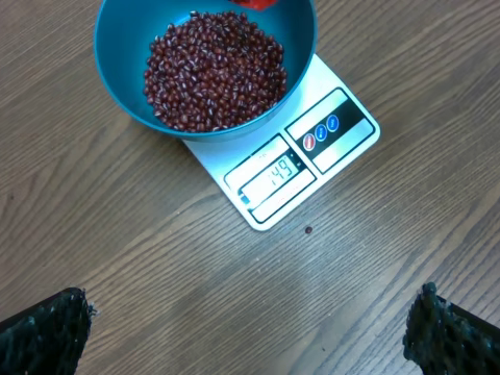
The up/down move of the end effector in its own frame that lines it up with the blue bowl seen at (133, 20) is 7.5 centimetres up.
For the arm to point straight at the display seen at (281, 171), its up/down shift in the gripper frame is 5.0 centimetres down.
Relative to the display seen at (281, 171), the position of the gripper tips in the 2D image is lower.
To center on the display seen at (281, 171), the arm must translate right.
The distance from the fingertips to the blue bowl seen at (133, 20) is 28.3 centimetres.
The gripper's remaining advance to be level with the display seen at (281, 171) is 21.4 centimetres.
